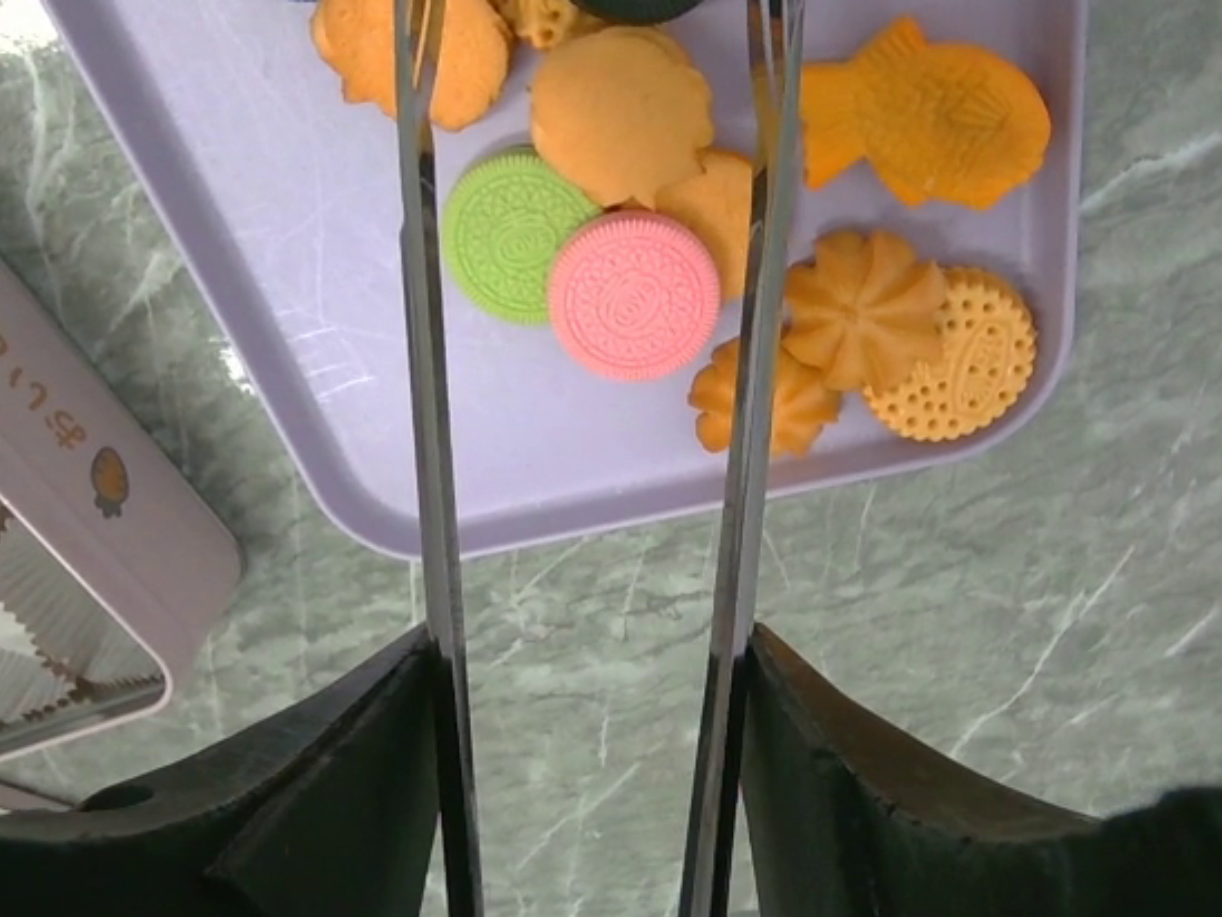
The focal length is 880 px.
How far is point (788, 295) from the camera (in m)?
0.229
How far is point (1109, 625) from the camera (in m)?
0.311
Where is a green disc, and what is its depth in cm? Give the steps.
Pixel: (513, 210)
Edges: (449, 202), (555, 253)
Size in pixels = sqrt((555 - 449)**2 + (253 - 202)**2) = 118 px
Actual size ~ 2.9 cm
Distance from the camera = focal length * actual size / size in pixels = 880 * 2.9 / 118 = 21.6 cm
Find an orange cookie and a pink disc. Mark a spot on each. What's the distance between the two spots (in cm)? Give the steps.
Orange cookie: at (955, 396), depth ~ 24.1 cm
Pink disc: at (634, 291), depth ~ 22.1 cm
Difference across the image ~ 9.2 cm
Depth difference = 24.1 - 22.1 = 2.0 cm
Straight-line distance = sqrt(difference across the image**2 + depth difference**2) = sqrt(9.2**2 + 2.0**2) = 9.4 cm
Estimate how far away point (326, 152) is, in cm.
21.7
